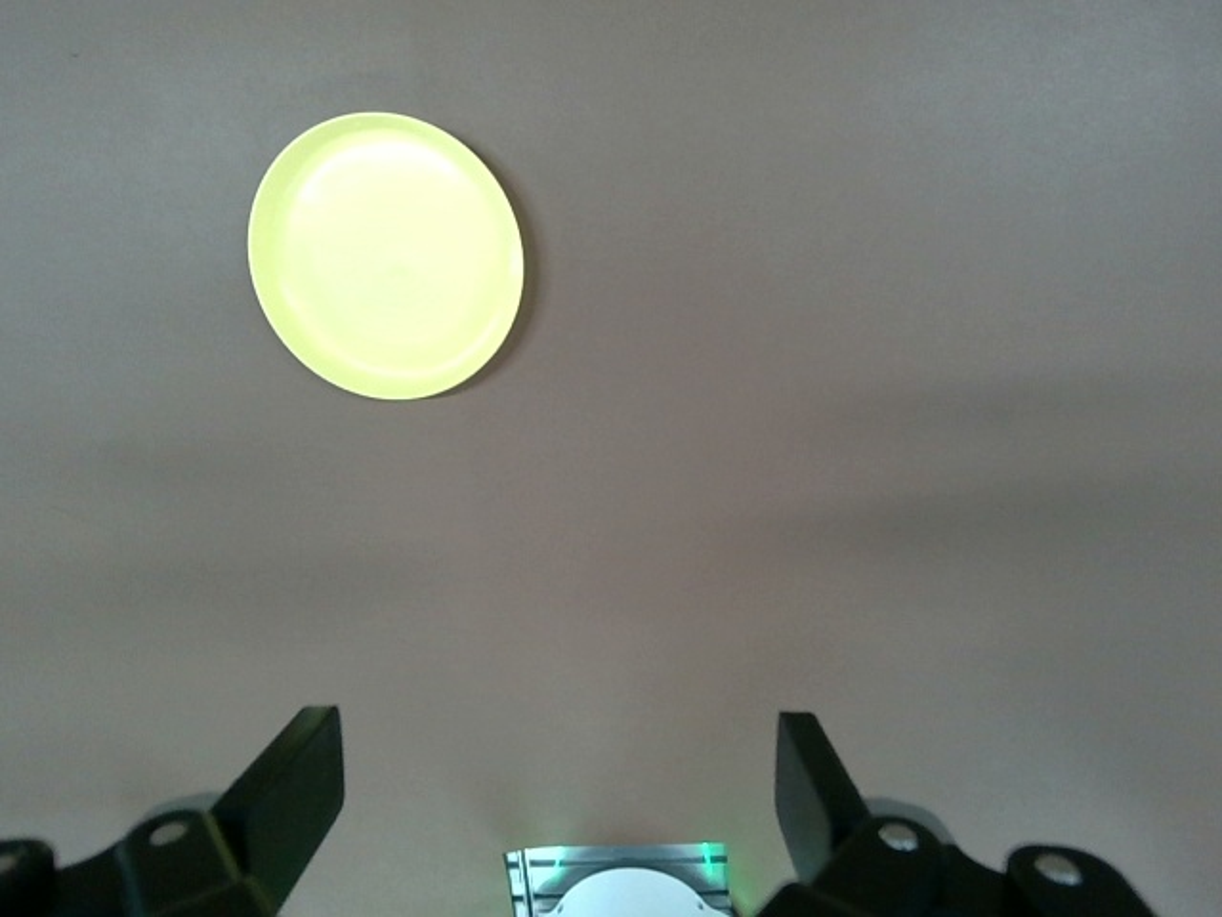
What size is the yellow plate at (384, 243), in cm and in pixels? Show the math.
Actual span ≈ 18.6 cm
Edge pixels: (385, 113), (385, 398)
Span in pixels = 398 - 113 = 285 px
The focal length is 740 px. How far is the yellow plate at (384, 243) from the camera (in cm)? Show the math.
Distance = focal length · actual span / span in pixels = 740 · 18.6 / 285 = 48.3 cm
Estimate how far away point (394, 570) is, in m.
0.573
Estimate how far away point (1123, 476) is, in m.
0.530
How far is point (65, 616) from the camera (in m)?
0.594
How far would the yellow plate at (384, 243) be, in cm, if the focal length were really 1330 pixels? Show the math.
Distance = focal length · actual span / span in pixels = 1330 · 18.6 / 285 = 86.8 cm
